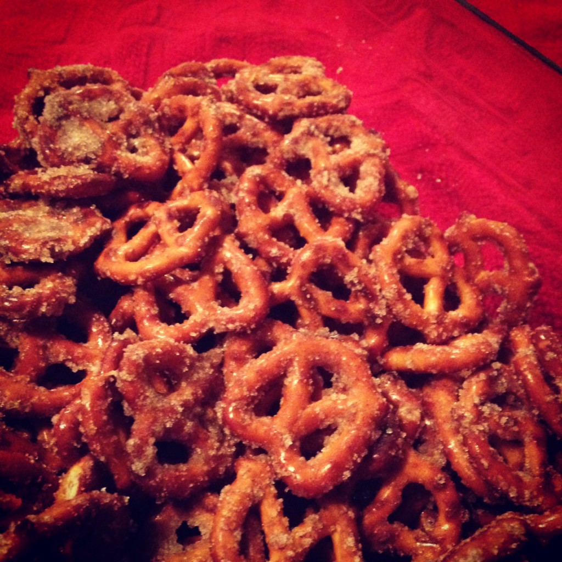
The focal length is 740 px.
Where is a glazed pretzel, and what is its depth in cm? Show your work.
Location: (307, 410)
Edges: (251, 360), (359, 460)
Size in pixels = √((359 - 251)² + (460 - 360)²) = 147 px
Physical size ≈ 4.0 cm
Depth = focal length · physical size / size in pixels = 740 · 4.0 / 147 = 20.1 cm
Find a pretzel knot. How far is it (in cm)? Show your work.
Location: (159, 417)
Edges: (129, 335), (184, 496)
Size in pixels = √((184 - 129)² + (496 - 335)²) = 170 px
Physical size ≈ 4.6 cm
Depth = focal length · physical size / size in pixels = 740 · 4.6 / 170 = 20.0 cm
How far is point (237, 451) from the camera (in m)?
0.212
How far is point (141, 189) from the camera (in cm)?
24.1
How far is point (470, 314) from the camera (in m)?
0.225
